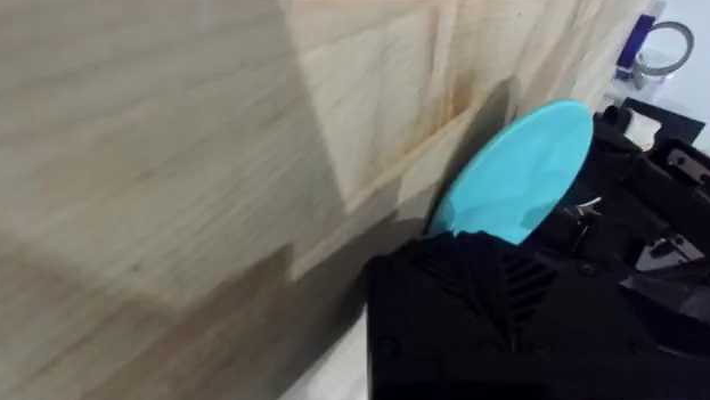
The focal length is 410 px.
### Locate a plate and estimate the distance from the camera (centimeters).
(517, 178), 20 cm

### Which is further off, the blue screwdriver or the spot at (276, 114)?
I don't see a blue screwdriver.

